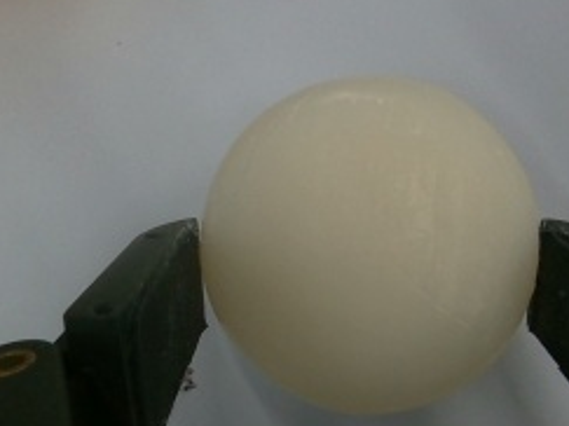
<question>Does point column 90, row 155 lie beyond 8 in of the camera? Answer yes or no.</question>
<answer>no</answer>
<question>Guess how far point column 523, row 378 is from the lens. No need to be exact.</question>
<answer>around 4 in</answer>
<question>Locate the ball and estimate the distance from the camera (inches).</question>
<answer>column 371, row 246, 3 in</answer>
